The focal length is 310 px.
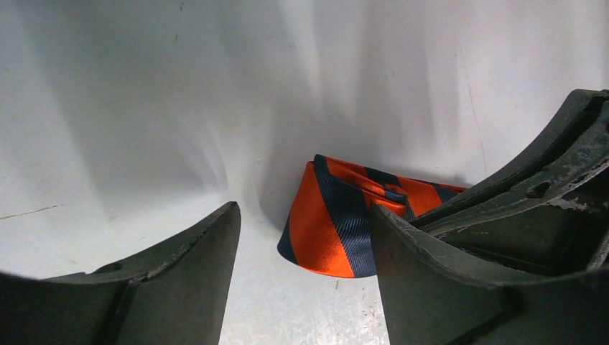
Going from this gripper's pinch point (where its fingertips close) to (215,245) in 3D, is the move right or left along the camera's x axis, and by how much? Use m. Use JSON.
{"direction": "left", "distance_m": 0.030}

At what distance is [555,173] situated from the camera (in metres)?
0.123

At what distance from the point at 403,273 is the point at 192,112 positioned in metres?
0.120

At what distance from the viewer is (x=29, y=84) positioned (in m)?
0.125

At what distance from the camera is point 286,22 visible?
0.168 meters

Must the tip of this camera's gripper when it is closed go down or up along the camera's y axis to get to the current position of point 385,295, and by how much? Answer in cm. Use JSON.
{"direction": "down", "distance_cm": 3.0}

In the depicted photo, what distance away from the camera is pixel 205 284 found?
0.328 feet

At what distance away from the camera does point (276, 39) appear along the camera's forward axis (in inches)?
6.56

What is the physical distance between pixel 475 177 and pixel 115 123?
246mm

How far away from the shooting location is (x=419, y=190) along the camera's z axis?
20.6 cm

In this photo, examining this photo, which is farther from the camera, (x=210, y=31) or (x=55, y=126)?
(x=210, y=31)

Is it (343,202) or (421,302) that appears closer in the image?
(421,302)

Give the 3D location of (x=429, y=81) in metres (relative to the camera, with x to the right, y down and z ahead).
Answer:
(0.085, -0.064, 0.214)

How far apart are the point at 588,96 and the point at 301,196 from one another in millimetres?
138

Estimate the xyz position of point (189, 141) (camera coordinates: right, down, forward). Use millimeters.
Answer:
(-58, -16, 153)

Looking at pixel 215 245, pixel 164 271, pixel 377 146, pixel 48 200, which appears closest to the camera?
pixel 164 271

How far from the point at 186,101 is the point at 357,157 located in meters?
0.104

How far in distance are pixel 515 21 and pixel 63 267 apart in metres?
0.339

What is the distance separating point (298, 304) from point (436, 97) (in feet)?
0.551

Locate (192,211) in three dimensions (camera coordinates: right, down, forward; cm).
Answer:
(-5.8, 2.0, 15.7)

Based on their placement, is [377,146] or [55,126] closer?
[55,126]

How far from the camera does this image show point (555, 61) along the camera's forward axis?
27.2 cm

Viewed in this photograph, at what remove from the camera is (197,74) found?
0.498 ft

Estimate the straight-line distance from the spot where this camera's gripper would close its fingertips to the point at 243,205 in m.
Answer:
0.037

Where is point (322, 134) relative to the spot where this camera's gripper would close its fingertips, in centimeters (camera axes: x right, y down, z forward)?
(1.2, -4.1, 3.4)

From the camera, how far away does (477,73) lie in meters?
0.233

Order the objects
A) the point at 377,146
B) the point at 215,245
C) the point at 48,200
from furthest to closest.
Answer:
the point at 377,146 → the point at 48,200 → the point at 215,245
